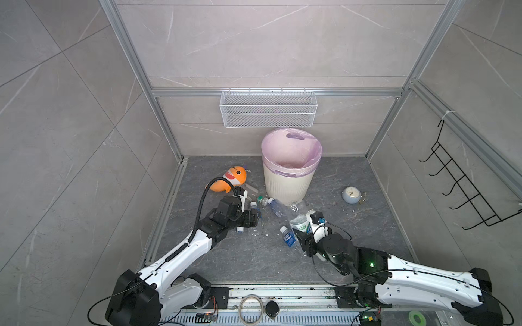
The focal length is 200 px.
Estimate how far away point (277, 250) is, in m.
0.867
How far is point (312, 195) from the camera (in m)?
1.053
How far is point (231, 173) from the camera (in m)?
1.023
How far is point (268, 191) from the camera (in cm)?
103.1
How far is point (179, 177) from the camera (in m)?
1.160
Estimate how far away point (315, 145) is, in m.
0.899
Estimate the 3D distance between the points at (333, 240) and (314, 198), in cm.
52.2
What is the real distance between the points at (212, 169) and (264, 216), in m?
0.439
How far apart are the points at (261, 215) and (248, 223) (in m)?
0.245
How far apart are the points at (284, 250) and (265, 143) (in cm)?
48.1
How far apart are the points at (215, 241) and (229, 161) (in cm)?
68.8
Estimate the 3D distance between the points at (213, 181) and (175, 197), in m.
0.522
